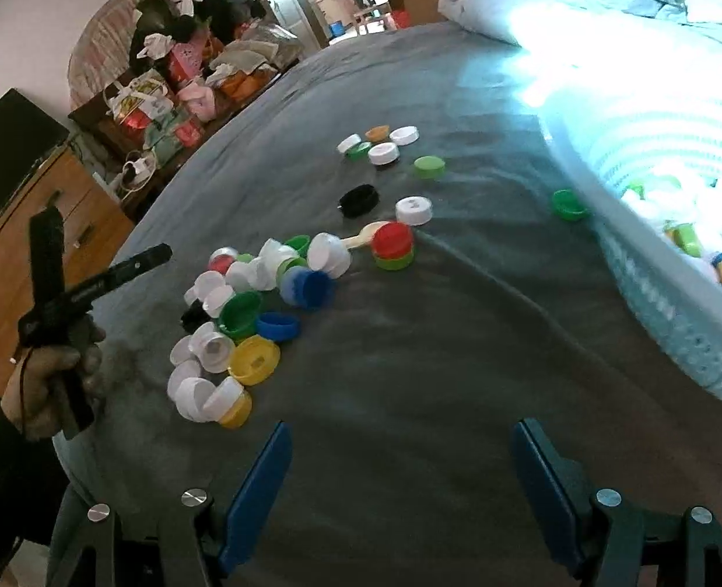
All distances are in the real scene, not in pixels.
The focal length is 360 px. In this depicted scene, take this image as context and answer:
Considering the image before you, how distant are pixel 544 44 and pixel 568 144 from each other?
22.32 inches

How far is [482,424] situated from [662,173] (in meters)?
0.275

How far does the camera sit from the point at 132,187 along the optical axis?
118.8 centimetres

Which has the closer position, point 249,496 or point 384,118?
point 249,496

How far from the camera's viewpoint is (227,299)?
0.281 metres

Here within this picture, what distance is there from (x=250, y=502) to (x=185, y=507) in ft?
0.057

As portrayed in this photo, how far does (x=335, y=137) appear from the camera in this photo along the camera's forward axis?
1.603 feet

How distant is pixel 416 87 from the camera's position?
1.748 feet

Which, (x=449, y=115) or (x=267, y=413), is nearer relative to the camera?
(x=267, y=413)

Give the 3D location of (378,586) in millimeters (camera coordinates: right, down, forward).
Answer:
(5, 150, 140)

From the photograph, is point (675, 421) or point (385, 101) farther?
point (385, 101)

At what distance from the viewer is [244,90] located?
4.806ft

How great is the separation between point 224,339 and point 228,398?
0.175 ft

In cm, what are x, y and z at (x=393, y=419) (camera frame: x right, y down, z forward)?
(1.8, 7.2, 19.7)

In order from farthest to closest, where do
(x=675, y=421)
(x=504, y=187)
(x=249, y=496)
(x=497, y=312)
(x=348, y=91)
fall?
(x=348, y=91) > (x=504, y=187) > (x=497, y=312) > (x=675, y=421) > (x=249, y=496)

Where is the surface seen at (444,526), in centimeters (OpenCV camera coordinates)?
(4.0, 11.7, 15.0)

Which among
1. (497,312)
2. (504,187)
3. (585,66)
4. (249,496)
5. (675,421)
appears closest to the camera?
(249,496)

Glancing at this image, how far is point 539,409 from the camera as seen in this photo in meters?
0.171

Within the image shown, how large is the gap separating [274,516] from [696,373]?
0.846ft

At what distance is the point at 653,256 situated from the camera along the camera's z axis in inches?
3.62

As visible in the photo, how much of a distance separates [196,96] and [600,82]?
1.698 meters

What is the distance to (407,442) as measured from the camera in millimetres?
186

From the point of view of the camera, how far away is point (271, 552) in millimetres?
166
